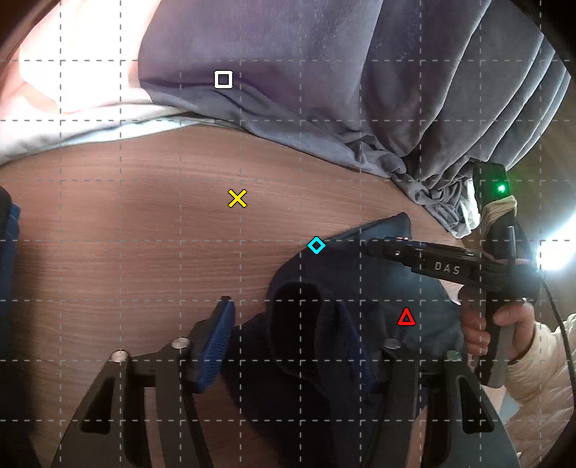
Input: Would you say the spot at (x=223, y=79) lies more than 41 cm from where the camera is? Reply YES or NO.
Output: NO
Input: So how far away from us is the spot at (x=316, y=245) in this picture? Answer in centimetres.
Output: 19.4
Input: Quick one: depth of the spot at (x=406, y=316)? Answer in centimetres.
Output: 19.6
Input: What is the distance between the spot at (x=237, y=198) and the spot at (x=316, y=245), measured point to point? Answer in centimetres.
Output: 8.6
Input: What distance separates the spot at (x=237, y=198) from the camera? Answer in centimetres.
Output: 20.2
